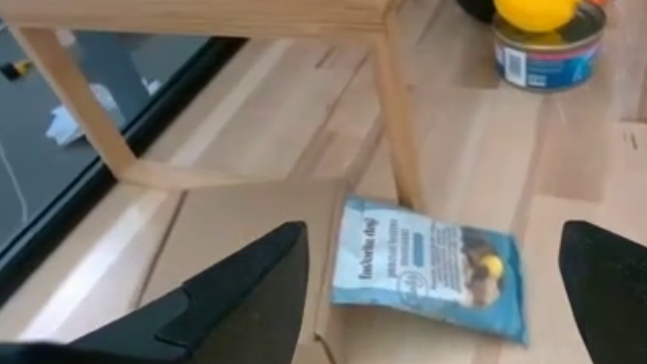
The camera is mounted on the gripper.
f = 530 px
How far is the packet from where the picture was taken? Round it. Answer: 0.27 m.
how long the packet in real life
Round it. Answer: 0.10 m.
